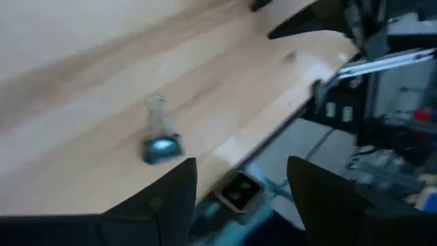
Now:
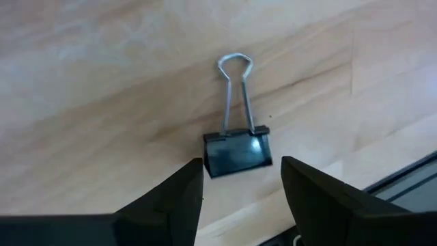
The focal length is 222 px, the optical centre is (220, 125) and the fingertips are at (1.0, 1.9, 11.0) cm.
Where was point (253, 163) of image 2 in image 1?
[174, 153]
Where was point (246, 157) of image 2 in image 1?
[168, 151]
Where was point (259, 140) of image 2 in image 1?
[173, 141]
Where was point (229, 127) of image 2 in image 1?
[158, 134]
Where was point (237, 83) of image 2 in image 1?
[158, 111]
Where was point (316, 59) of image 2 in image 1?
[199, 86]
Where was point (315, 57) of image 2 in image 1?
[198, 85]
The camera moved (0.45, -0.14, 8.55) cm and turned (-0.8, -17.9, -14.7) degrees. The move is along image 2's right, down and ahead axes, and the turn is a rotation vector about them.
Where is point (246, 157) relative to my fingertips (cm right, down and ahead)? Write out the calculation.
Same point in image 1: (168, 151)
Lens distortion: small
Corrected for the turn = (168, 151) rotated by (0.8, 17.9, 14.7) degrees = (233, 142)
Parallax in y = 142 - 157 = -15 px
Pixels from centre = 142 - 125 = 17 px
Depth = (focal length × move down - pixels from centre × move ahead) / parallax = (222 × (-0.14) - 17 × 8.55) / (-15) = (-31.08 - 145.35) / (-15) = -176.43 / (-15) = 11.8 cm
Right of the camera = (x - centre x) × depth / focal length = (246 - 220) × 11.8 / 222 = 1.4 cm
Down from the camera = (y - centre y) × depth / focal length = (157 - 125) × 11.8 / 222 = 1.7 cm
Offset = (right, down, depth) - fingertips = (1.4, 1.7, 11.8) - (1.0, 1.9, 11.0) = (0.4, -0.2, 0.8) cm
Between the fingers? maybe
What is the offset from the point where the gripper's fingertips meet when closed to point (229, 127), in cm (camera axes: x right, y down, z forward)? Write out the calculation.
Same point in image 1: (158, 134)
Lens distortion: small
Corrected for the turn = (158, 134) rotated by (0.8, 17.9, 14.7) degrees = (228, 124)
Parallax in y = 124 - 127 = -3 px, too small to triangulate
Estimated depth ≈ 10.9 cm
Right of the camera = (x - centre x) × depth / focal length = (229 - 220) × 10.9 / 222 = 0.4 cm
Down from the camera = (y - centre y) × depth / focal length = (127 - 125) × 10.9 / 222 = 0.1 cm
Offset = (right, down, depth) - fingertips = (0.4, 0.1, 10.9) - (1.0, 1.9, 11.0) = (-0.6, -1.8, -0.1) cm
Between the fingers? maybe
